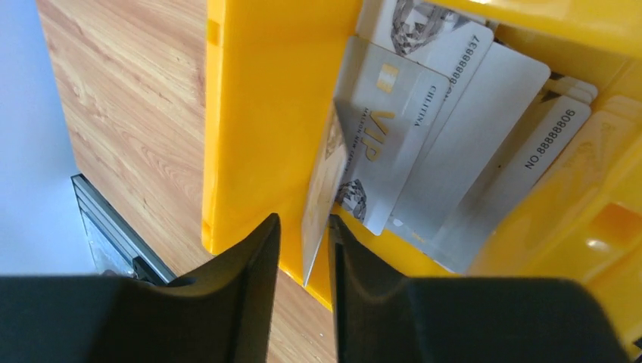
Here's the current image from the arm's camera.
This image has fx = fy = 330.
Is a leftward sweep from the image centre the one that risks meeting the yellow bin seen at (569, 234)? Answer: No
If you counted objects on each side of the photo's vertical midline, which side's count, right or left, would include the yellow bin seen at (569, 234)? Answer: Right
